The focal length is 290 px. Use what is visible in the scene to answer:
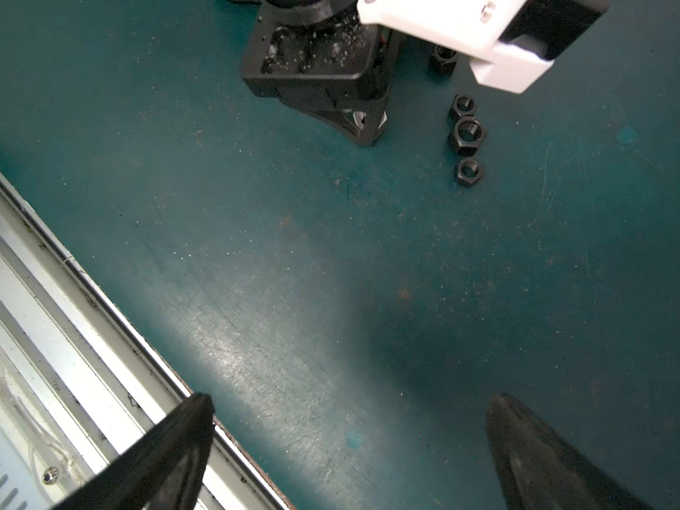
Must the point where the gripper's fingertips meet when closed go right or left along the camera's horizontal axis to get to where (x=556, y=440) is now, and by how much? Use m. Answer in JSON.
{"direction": "right", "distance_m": 0.053}

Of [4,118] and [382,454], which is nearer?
[382,454]

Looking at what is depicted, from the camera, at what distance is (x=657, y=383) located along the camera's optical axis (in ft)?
0.606

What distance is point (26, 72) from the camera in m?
0.268

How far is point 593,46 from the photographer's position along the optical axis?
0.229 meters

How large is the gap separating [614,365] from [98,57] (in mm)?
479

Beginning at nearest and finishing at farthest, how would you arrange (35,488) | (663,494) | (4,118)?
(663,494)
(35,488)
(4,118)

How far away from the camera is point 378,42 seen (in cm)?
12.9

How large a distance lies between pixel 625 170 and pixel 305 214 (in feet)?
0.796

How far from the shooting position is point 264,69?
0.145 meters

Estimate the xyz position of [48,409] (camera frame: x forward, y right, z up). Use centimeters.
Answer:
(20.9, -20.9, -10.2)

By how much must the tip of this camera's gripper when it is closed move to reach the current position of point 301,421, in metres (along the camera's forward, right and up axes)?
(0.101, -0.028, -0.057)

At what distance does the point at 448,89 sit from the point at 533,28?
0.389 feet

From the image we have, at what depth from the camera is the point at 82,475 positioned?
0.199m

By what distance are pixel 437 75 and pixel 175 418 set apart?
27.1 cm

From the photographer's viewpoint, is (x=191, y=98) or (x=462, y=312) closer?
(x=462, y=312)

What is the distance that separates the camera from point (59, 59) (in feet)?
0.877

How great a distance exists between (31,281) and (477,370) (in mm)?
343

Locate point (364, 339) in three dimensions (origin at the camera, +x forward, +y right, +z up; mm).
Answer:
(203, 17, -56)

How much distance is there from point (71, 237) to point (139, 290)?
7.6 cm

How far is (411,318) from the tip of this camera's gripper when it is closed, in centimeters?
11.8

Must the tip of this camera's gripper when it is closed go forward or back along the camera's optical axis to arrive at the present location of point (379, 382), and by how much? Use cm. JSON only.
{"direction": "forward", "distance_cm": 10.2}

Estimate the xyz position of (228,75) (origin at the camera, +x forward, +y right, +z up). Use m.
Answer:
(0.251, -0.098, 0.148)

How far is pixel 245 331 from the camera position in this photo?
0.691 feet

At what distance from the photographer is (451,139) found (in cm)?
21.9

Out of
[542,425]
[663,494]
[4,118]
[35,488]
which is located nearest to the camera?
[542,425]

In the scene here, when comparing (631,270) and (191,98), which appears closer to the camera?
(631,270)
